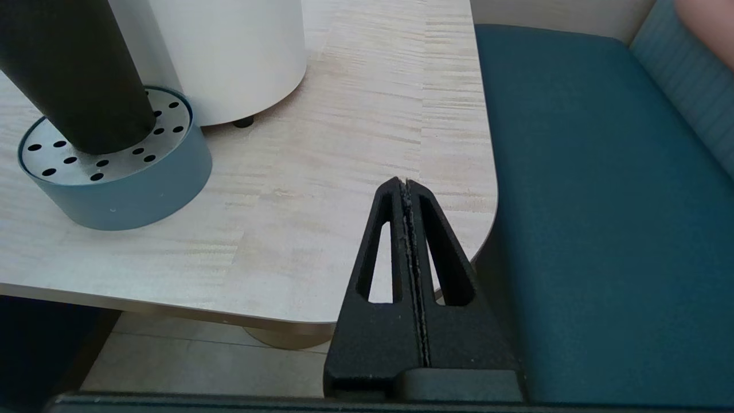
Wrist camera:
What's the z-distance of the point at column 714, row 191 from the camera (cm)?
About 75.1 cm
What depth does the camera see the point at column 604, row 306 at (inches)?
About 23.0 in
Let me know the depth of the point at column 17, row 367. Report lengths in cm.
About 78.7 cm
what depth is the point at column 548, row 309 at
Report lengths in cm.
About 58.1 cm
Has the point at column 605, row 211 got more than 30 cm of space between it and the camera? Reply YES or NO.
YES
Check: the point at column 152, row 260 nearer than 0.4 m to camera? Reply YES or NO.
YES
